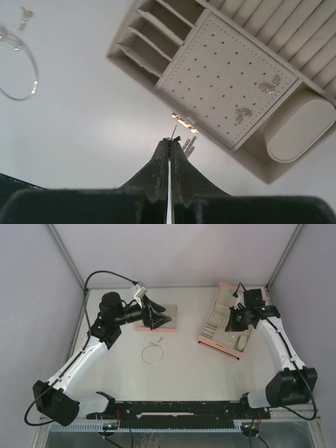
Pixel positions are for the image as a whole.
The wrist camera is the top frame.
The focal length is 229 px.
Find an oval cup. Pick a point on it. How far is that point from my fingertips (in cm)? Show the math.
Where the fingertips would meet: at (169, 144), depth ≈ 14.9 cm
Oval cup: at (299, 127), depth ≈ 21.0 cm
Forward = object depth − fingertip depth = 21.0 − 14.9 = 6.1 cm
Right of the fingertips ≈ 11.9 cm
Down from the fingertips ≈ -0.9 cm
Straight-line distance = √(forward² + right² + down²) = √(6.1² + 11.9² + (-0.9)²) = 13.4 cm
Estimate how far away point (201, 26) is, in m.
0.216
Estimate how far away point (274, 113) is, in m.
0.231
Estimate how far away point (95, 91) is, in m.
0.363
